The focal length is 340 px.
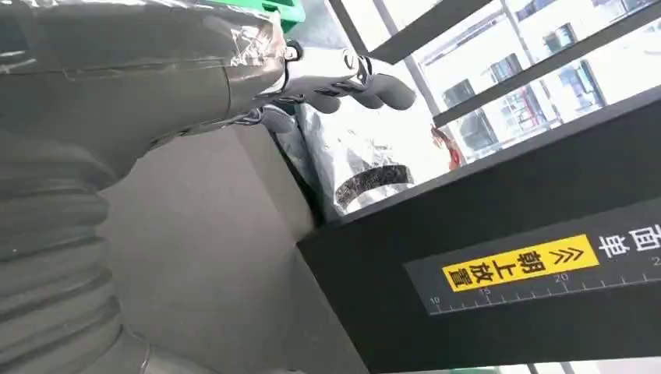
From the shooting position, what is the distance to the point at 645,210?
188 mm

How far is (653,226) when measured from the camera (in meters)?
0.19

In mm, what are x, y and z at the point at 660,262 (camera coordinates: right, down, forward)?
(189, 42, 192)

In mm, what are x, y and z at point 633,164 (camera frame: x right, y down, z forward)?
(167, -14, 184)

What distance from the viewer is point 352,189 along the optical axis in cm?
35.8

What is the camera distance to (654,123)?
17.5 cm

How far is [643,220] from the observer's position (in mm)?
189

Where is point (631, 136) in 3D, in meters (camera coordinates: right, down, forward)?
(0.164, -0.028, 0.181)

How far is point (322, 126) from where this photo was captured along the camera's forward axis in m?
0.37

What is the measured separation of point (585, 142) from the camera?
192 mm

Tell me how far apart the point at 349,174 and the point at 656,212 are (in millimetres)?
238

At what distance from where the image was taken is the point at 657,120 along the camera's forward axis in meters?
0.17

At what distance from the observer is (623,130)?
7.17 inches
